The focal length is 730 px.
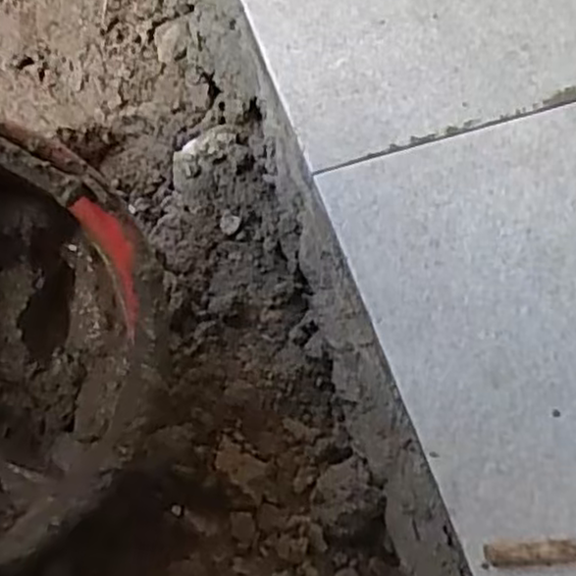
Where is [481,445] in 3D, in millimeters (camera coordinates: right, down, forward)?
(133, 107, 527)

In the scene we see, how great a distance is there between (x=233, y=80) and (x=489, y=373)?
37.1 cm

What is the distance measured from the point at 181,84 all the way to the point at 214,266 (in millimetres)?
227

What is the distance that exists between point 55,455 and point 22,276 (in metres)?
0.124

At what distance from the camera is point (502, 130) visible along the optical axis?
0.646m

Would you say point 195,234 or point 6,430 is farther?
point 195,234

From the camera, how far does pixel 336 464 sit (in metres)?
0.565

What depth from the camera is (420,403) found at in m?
0.542

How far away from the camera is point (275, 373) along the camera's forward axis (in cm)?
61.3

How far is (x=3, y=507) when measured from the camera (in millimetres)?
471

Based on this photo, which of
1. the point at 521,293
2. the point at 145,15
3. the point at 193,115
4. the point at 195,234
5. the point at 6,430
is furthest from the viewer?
the point at 145,15

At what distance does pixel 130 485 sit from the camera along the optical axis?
0.580 meters

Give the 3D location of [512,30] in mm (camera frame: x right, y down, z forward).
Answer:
(220, -253, 698)

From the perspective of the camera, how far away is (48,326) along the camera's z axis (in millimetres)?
535

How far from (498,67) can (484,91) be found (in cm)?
3.7

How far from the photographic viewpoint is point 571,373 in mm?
547

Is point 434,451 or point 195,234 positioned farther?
point 195,234

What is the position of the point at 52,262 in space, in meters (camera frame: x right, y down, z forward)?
(-0.171, -0.019, 0.525)

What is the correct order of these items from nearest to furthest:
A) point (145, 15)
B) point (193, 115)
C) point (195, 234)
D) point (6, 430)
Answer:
point (6, 430)
point (195, 234)
point (193, 115)
point (145, 15)

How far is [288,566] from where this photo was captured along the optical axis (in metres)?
0.553

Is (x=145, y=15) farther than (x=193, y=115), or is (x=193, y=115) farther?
(x=145, y=15)

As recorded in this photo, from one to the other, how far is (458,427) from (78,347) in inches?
10.81

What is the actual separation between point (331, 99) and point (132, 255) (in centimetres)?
28.3
